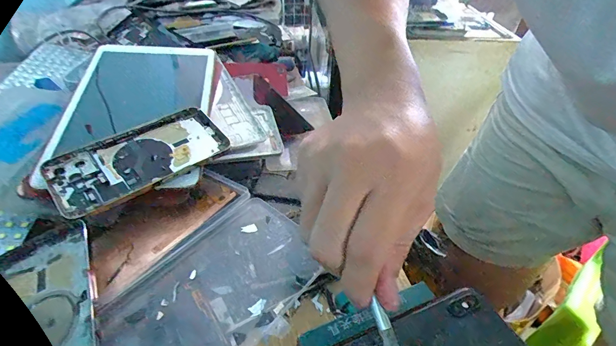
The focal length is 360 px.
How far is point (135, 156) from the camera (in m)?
0.345
